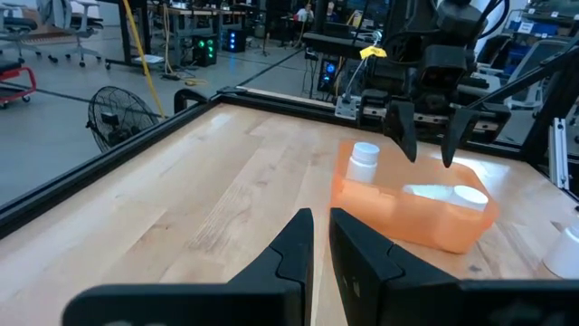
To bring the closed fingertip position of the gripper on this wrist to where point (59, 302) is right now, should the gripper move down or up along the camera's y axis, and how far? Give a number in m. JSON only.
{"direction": "down", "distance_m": 0.088}

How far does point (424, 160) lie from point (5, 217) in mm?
495

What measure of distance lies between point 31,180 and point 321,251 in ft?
6.775

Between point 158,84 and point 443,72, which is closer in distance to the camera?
point 443,72

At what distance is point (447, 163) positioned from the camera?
340 mm

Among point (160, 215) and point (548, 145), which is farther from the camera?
point (548, 145)

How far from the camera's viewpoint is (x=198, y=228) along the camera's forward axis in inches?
12.70

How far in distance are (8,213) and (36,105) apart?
312.5 cm

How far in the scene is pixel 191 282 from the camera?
0.260m

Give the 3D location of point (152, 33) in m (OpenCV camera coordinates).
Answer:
(-1.864, -1.773, 3.881)

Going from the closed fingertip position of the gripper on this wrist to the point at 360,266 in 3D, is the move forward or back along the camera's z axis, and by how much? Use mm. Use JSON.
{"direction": "back", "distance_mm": 38}

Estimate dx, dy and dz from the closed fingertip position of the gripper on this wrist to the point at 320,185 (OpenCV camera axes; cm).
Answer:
(3.3, 1.0, 33.0)

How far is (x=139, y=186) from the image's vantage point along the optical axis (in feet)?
1.232

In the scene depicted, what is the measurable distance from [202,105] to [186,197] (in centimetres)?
32.8

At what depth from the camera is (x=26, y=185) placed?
1649mm

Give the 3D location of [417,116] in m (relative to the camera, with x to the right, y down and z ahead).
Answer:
(0.168, -0.066, 0.391)

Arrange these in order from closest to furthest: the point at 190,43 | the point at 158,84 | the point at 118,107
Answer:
the point at 118,107
the point at 158,84
the point at 190,43

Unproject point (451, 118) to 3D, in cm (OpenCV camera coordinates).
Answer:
(20.4, -6.1, 37.2)

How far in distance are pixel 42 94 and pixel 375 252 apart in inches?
147.94

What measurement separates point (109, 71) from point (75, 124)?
170.6cm

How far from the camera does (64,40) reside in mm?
3766

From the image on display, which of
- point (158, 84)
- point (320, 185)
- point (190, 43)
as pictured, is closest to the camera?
point (320, 185)

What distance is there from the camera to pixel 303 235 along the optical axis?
8.1 centimetres

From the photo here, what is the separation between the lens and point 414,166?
0.431 meters

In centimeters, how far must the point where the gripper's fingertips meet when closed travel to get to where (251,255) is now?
20.8

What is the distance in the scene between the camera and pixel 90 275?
25.1 cm

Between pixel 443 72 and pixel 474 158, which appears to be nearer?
pixel 443 72
